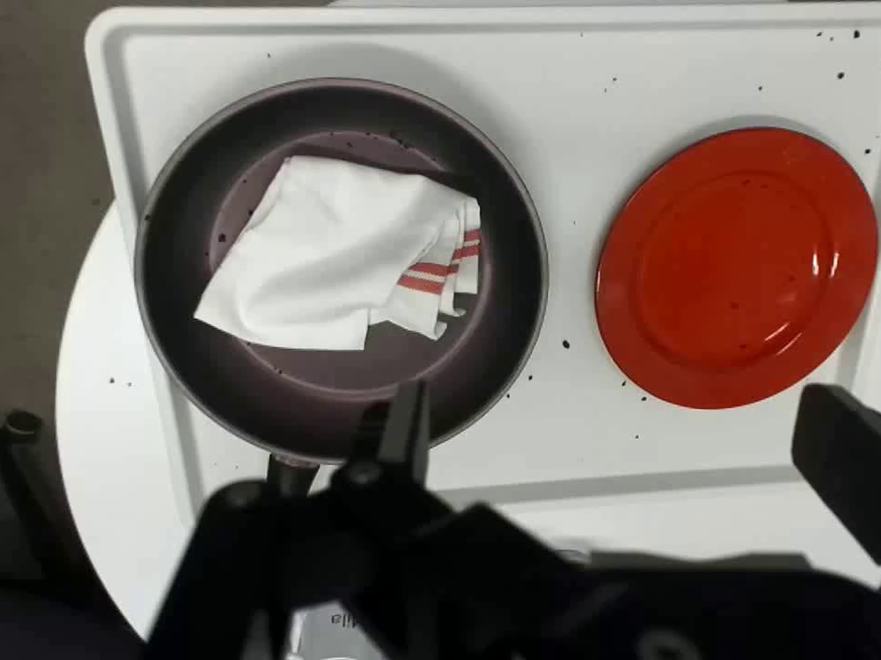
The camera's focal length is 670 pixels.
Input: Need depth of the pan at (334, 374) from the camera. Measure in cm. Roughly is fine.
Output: The pan at (334, 374) sits about 60 centimetres away.
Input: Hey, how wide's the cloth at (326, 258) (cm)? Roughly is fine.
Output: I'd estimate 19 centimetres.
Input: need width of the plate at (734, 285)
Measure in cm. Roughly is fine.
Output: About 26 centimetres across.
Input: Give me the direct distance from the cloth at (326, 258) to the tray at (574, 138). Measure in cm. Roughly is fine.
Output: I'd say 22 centimetres.
